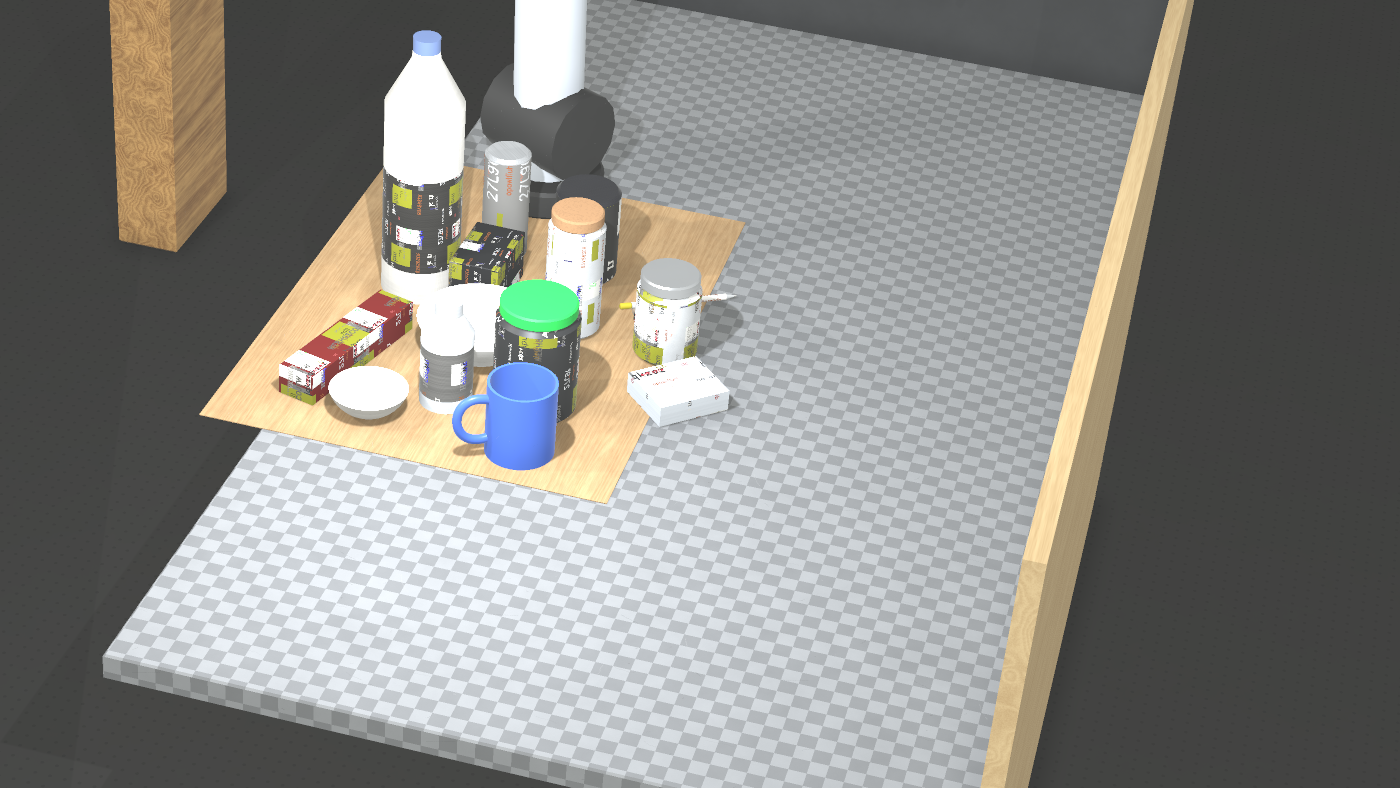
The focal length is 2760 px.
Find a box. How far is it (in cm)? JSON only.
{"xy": [677, 391], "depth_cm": 293.8}
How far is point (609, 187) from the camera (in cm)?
311.8
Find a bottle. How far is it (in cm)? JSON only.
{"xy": [422, 174], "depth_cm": 299.4}
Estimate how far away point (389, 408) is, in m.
2.870
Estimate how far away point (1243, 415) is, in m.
4.257
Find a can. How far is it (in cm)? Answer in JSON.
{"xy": [507, 186], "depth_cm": 311.7}
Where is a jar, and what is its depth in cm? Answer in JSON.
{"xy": [667, 311], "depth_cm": 297.6}
